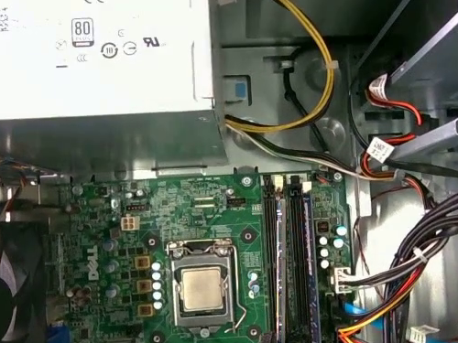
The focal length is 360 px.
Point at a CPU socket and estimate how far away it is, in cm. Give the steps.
Location: (202, 264)
Edge pixels: (200, 241), (205, 327)
Apparent span = √((205 − 200)² + (327 − 241)²) = 86 px
Real span ≈ 6.6 cm
Depth = focal length × real span ÷ apparent span = 360 × 6.6 ÷ 86 = 27.6 cm
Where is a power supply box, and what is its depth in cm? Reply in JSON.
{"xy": [92, 73], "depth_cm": 14.5}
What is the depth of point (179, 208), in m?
0.285
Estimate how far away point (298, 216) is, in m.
0.282
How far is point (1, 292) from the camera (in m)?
0.189
